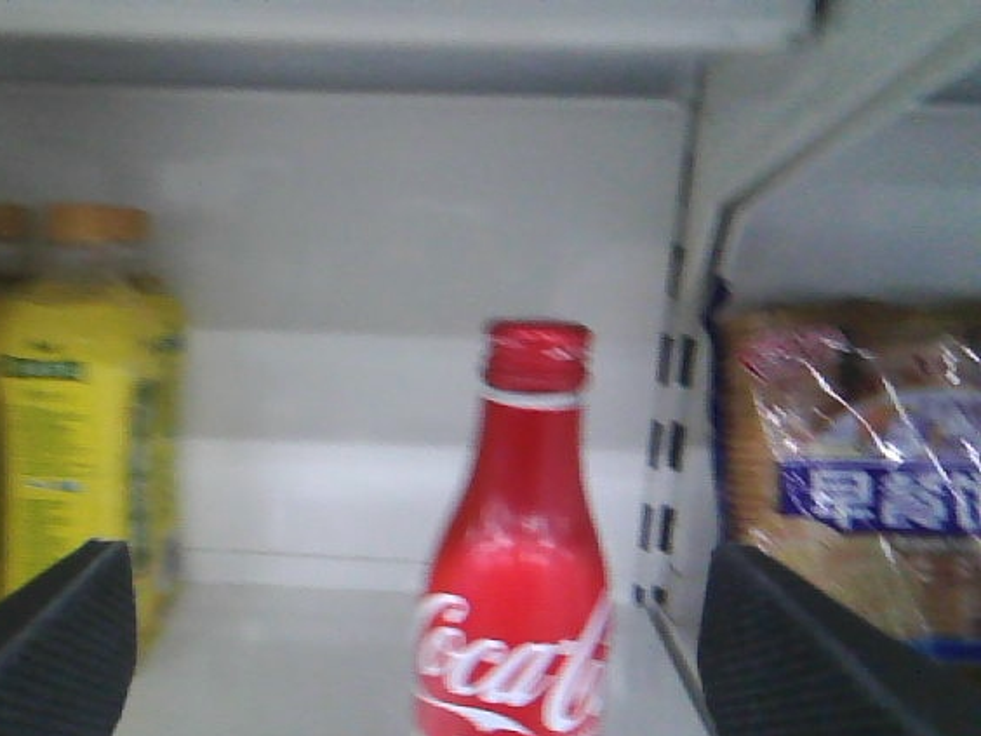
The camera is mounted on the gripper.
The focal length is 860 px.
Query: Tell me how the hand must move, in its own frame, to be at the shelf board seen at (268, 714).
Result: Move the gripper 6.5 cm left, 19.1 cm down and 19.4 cm forward.
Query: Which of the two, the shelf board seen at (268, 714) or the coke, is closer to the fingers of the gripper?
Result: The coke is the nearer one.
